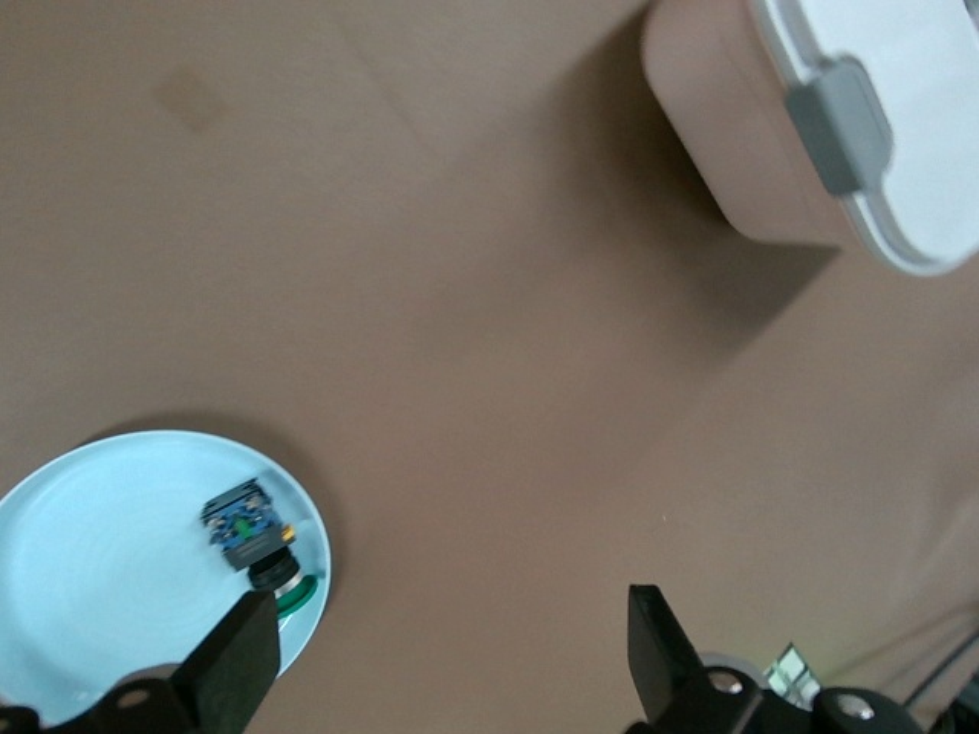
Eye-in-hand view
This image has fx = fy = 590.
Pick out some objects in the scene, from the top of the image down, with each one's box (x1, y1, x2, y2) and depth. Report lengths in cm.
- plastic storage box: [642, 0, 979, 275]; 27.8 cm
- light blue plate: [0, 431, 330, 725]; 34.1 cm
- green ring: [277, 575, 318, 619]; 35.5 cm

